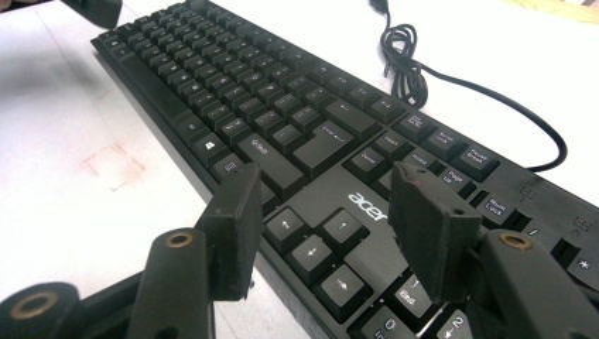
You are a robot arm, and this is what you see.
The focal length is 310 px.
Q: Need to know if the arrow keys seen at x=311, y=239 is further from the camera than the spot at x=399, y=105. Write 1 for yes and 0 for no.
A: 0
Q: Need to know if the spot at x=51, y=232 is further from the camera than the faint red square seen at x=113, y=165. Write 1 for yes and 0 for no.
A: 0
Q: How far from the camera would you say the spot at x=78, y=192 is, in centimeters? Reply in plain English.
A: Measured from the camera, the spot at x=78, y=192 is 19.2cm away.
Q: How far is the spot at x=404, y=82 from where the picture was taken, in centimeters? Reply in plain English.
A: The estimated depth of the spot at x=404, y=82 from the camera is 23.4cm.
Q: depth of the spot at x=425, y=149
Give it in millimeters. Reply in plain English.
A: From the lens, the spot at x=425, y=149 is about 171mm away.
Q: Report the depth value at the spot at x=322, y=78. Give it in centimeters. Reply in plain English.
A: Along the camera's viewing axis, the spot at x=322, y=78 is 21.5cm out.
